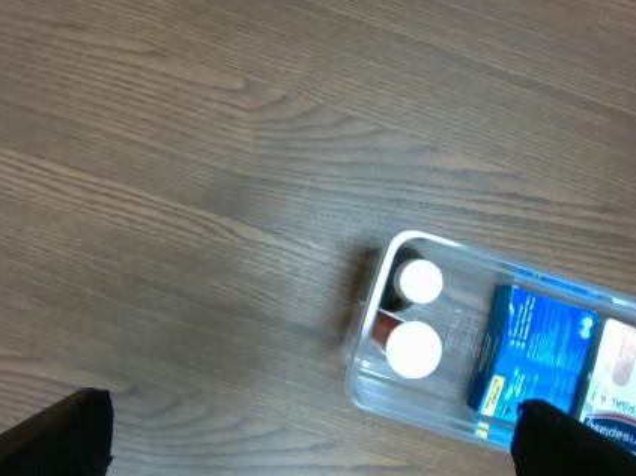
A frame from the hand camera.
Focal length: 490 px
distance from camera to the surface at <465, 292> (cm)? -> 44.7cm
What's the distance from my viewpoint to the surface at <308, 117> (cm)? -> 43.9cm
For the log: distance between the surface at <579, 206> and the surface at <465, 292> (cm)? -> 14.0cm
